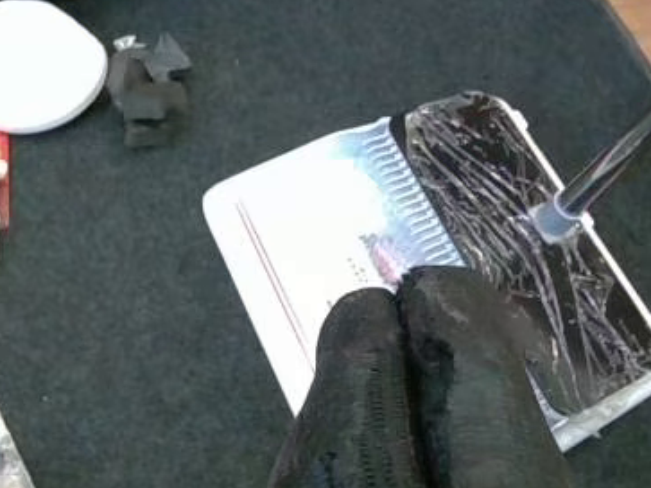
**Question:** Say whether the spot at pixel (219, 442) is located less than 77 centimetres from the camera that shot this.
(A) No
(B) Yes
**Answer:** B

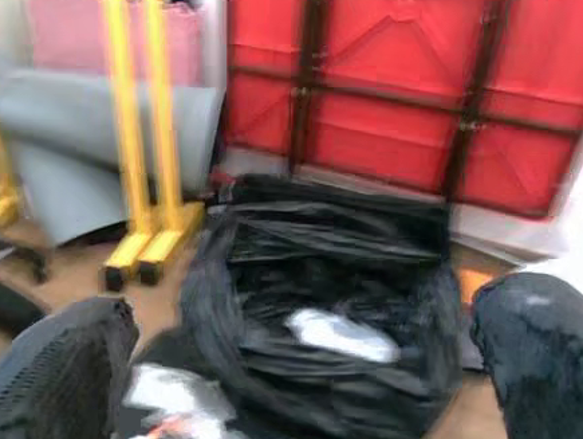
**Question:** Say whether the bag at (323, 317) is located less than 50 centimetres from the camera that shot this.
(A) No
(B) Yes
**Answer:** A

